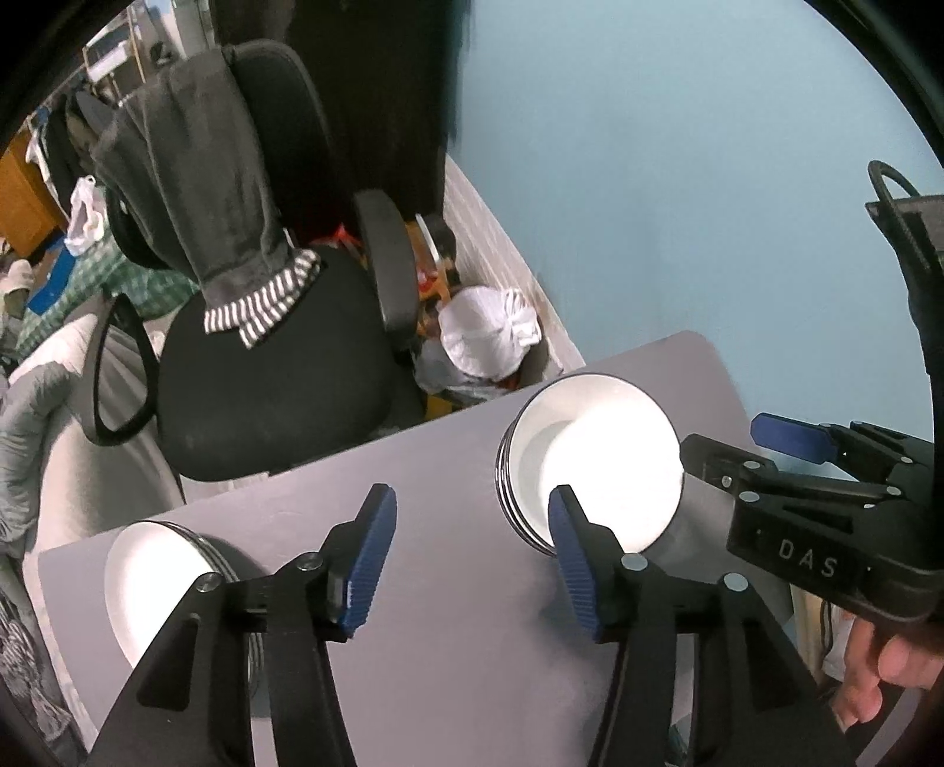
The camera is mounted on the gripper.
Width across the white tied bag near (489, 328), please. Reply in plain English.
Answer:
For the white tied bag near (489, 328), the width is 195 mm.
Compare the depth of the white plate near (591, 432) and the white tied bag near (489, 328); which is closer to the camera? Reply in plain English.
Answer:
Looking at the white plate near (591, 432) and the white tied bag near (489, 328), the camera sits closer to the white plate.
